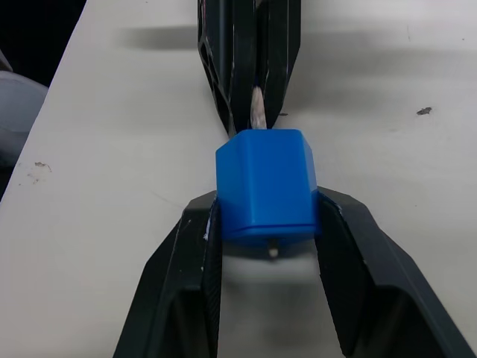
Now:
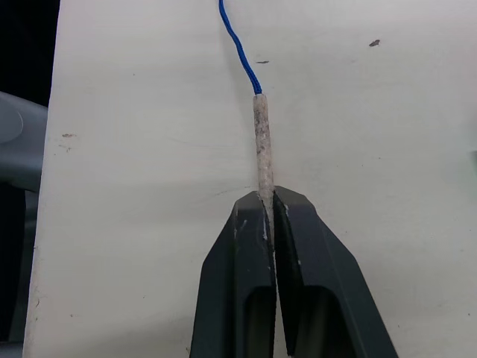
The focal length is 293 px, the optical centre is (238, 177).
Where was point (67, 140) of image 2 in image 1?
[38, 170]
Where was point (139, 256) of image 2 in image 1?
[69, 336]
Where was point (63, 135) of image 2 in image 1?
[36, 163]
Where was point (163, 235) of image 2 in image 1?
[105, 315]
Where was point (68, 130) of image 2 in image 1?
[42, 159]
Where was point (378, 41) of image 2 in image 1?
[430, 109]
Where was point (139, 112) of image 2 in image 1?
[123, 152]
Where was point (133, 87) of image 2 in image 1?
[126, 120]
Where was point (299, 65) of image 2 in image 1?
[325, 124]
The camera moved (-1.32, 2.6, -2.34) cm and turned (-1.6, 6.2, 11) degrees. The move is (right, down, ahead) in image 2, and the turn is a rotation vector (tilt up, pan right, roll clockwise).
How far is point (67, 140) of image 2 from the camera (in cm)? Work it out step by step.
Same point in image 1: (38, 170)
Lens distortion: small
With the camera's turn undone = (38, 170) rotated by (1.6, -6.2, -11) degrees = (-10, 206)
Disparity in x = -10 - 67 = -77 px
Pixels from centre = -10 - 238 = -248 px
Depth = (focal length × move right - pixels from centre × move ahead) / disparity = (293 × (-1.32) - (-248) × (-2.34)) / (-77) = (-386.76 - 580.32) / (-77) = -967.08 / (-77) = 12.6 cm
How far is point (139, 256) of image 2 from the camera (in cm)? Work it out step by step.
Same point in image 1: (69, 336)
Lens distortion: small
With the camera's turn undone = (69, 336) rotated by (1.6, -6.2, -11) degrees = (63, 369)
Disparity in y = 369 - 256 = 113 px
Pixels from centre = 369 - 177 = 192 px
Depth = (focal length × move down - pixels from centre × move ahead) / disparity = (293 × 2.6 - 192 × (-2.34)) / 113 = (761.8 - (-449.28)) / 113 = 1211.08 / 113 = 10.7 cm
